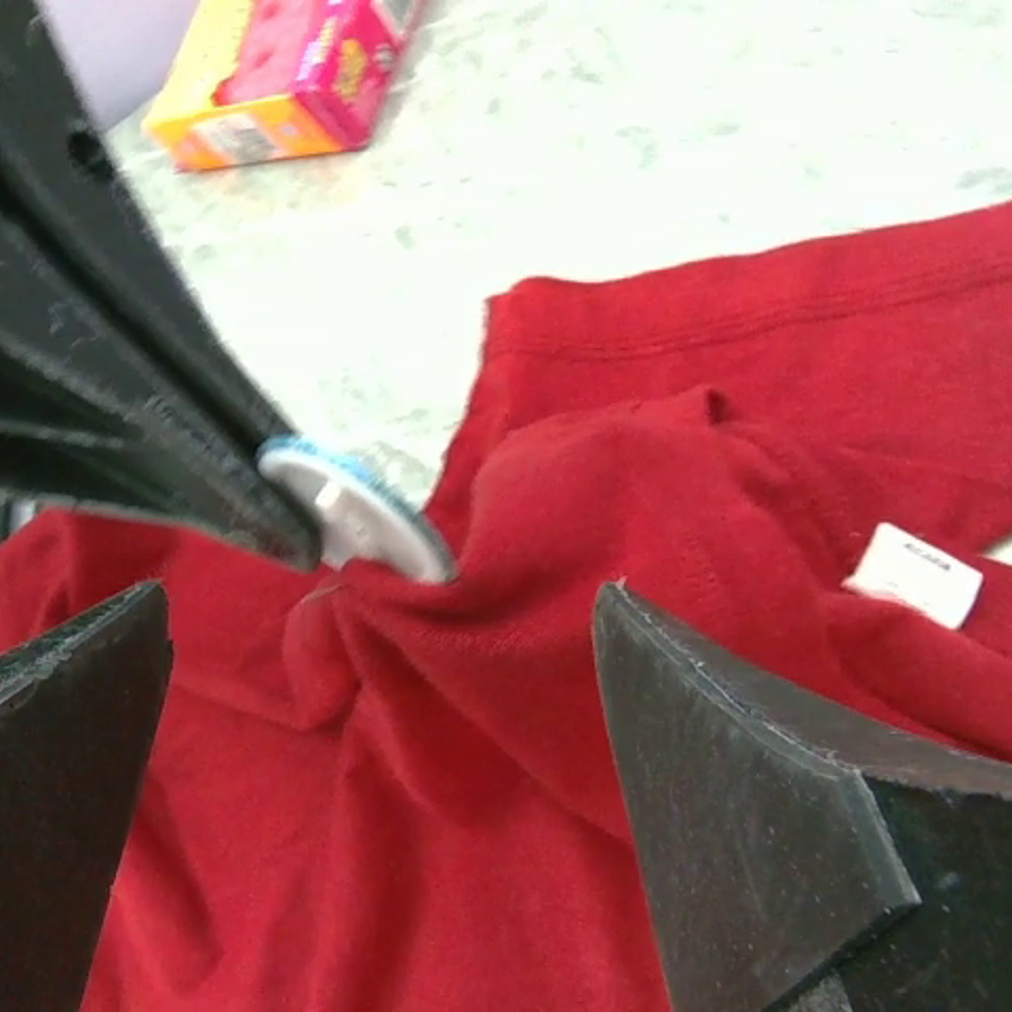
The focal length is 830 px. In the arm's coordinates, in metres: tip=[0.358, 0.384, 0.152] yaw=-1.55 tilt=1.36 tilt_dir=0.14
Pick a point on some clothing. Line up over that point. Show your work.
Clothing: pixel (380, 823)
Where the gripper would land: (386, 608)
Offset right in the image: about -0.077 m
Offset up in the image: about -0.025 m
Image right, in the arm's axes = (cos(yaw), sin(yaw)) = (cos(-1.55), sin(-1.55)) = (0.021, -1.000)
Image up, in the arm's axes = (-sin(yaw), cos(yaw)) = (1.000, 0.021)
Move = offset right * image right + offset up * image up = -0.077 * (0.021, -1.000) + (-0.025) * (1.000, 0.021) = (-0.027, 0.076) m
Target = tip + move = (0.358, 0.384) + (-0.027, 0.076) = (0.331, 0.460) m
Length of the move = sqrt((-0.027)^2 + 0.076^2) = 0.081 m
Already lined up (within 0.02 m)? 0.081 >= 0.02, so no
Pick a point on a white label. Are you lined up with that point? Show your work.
White label: pixel (905, 570)
Where the gripper would land: (386, 608)
Offset right in the image: about 0.087 m
Offset up in the image: about 0.031 m
Image right, in the arm's axes = (cos(yaw), sin(yaw)) = (cos(-1.55), sin(-1.55)) = (0.021, -1.000)
Image up, in the arm's axes = (-sin(yaw), cos(yaw)) = (1.000, 0.021)
Move = offset right * image right + offset up * image up = 0.087 * (0.021, -1.000) + 0.031 * (1.000, 0.021) = (0.033, -0.086) m
Target = tip + move = (0.358, 0.384) + (0.033, -0.086) = (0.391, 0.298) m
Length of the move = sqrt(0.033^2 + (-0.086)^2) = 0.092 m
Lined up (within 0.02 m)? 0.092 >= 0.02, so no
